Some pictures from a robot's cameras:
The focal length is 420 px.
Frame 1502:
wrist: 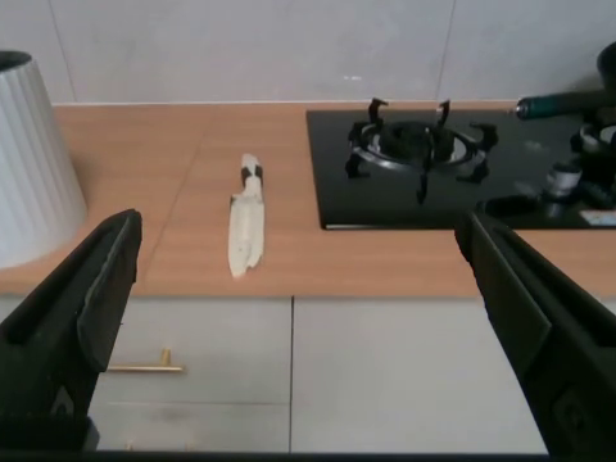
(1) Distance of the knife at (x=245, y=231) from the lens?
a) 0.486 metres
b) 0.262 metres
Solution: a
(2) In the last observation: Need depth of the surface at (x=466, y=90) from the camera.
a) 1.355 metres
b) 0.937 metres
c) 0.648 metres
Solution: b
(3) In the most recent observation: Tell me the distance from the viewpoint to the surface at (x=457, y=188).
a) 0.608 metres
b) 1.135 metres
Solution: a
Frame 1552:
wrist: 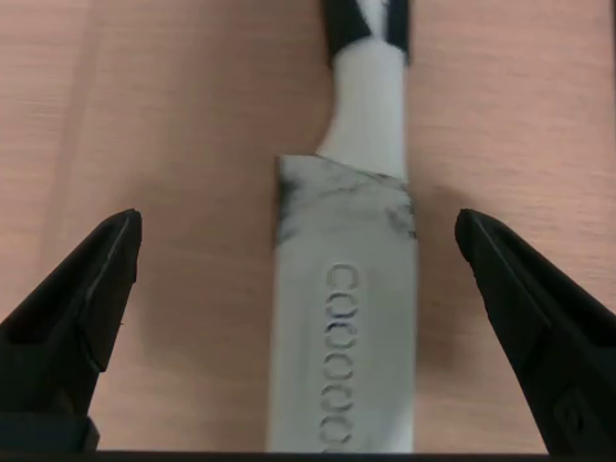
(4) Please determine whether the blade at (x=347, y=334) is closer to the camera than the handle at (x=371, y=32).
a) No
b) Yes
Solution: b
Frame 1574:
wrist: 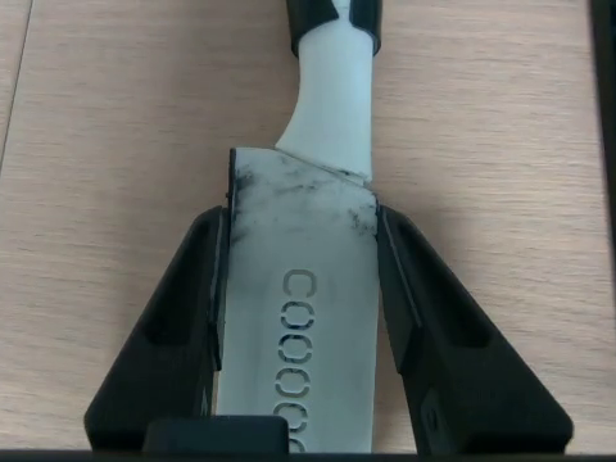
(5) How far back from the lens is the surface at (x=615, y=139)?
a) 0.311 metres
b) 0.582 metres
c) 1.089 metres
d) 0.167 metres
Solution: d
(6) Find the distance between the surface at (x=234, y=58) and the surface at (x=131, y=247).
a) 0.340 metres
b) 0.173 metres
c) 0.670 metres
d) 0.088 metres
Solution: d
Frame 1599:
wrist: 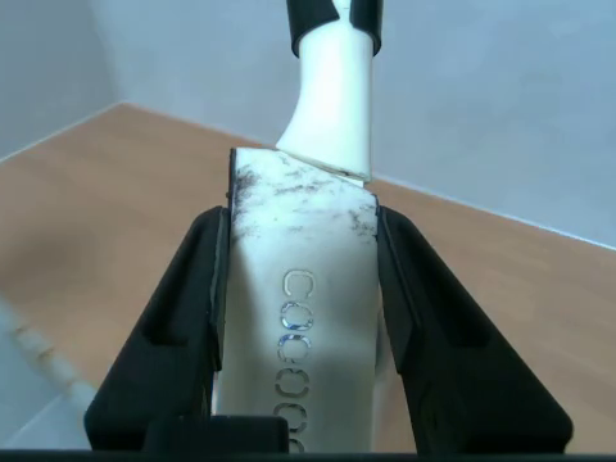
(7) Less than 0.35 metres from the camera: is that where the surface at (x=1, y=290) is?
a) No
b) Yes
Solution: a
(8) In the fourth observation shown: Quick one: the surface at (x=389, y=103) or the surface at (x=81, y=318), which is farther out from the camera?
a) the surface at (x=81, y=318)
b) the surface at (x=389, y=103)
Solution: b
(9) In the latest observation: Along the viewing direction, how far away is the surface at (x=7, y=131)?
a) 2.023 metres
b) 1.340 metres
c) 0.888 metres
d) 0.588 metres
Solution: c
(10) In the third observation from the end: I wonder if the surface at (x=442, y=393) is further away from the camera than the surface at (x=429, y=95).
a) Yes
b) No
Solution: b
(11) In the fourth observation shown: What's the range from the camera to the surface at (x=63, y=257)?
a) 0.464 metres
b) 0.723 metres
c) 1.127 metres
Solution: b
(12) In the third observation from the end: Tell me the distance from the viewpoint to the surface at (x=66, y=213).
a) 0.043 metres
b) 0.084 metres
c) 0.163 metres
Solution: c
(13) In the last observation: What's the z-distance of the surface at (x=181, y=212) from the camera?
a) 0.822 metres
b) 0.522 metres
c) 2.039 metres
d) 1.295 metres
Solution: a
